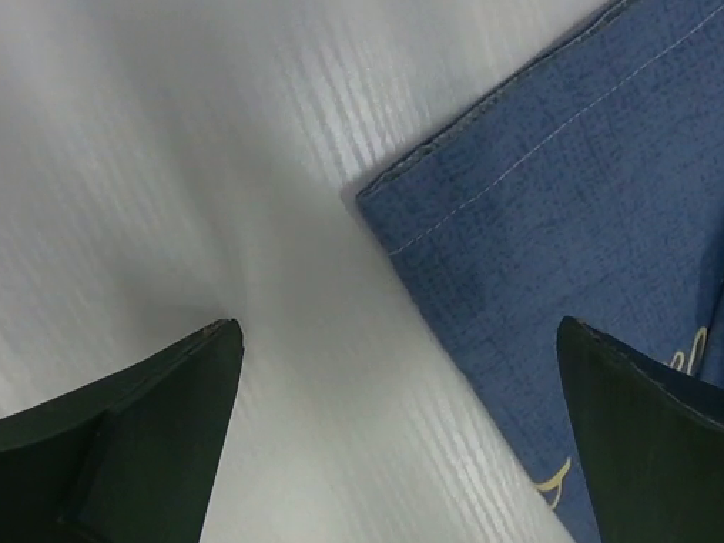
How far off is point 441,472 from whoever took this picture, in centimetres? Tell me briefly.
18.8 centimeters.

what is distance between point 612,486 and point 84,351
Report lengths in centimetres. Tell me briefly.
Close to 12.1 centimeters.

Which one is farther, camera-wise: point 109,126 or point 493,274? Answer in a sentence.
That would be point 493,274.

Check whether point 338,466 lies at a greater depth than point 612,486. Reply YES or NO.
YES.

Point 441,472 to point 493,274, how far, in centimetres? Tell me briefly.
Looks like 7.1 centimeters.

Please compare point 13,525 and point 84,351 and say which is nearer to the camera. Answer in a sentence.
Point 13,525 is closest.

